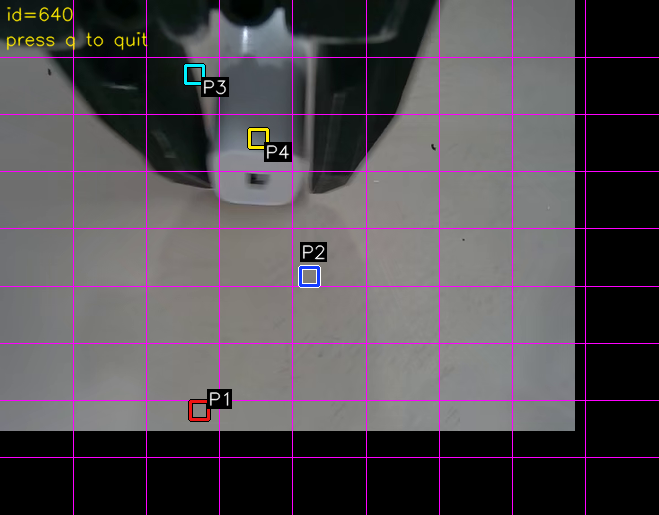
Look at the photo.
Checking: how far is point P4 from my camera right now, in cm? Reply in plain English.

The depth of point P4 is 8.1 cm.

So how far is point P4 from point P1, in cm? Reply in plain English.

Going straight from point P4 to point P1 covers 7.1 cm.

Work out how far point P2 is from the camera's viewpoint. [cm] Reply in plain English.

As far as I can tell, point P2 is 10.7 cm from the camera.

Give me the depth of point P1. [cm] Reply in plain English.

Point P1 sits 9.2 cm from the camera.

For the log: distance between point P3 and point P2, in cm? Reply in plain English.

The distance of point P3 from point P2 is about 6.3 cm.

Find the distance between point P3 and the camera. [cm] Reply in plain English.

Measured from the camera, point P3 is 8.2 cm away.

